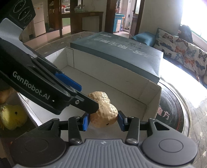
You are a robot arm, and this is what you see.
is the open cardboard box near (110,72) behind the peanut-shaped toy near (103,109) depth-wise Yes.
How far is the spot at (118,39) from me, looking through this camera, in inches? 12.7
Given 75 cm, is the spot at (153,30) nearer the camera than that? No.
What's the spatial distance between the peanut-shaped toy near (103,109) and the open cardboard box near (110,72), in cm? 12.1
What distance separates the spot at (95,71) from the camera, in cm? 24.7
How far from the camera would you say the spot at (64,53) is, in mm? 256
